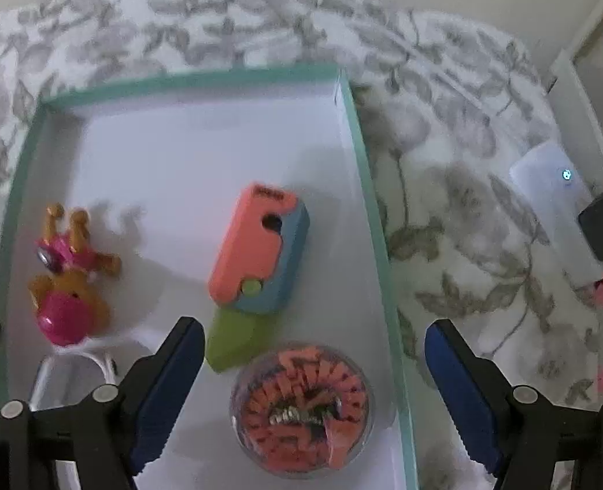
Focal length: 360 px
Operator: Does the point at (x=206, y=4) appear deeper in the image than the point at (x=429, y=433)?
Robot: Yes.
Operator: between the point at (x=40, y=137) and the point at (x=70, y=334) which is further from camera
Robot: The point at (x=40, y=137).
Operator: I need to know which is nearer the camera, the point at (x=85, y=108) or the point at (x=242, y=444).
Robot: The point at (x=242, y=444).
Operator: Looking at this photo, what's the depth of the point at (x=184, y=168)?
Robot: 0.217 m.
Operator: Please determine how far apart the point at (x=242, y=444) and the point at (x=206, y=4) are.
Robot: 0.357 m.
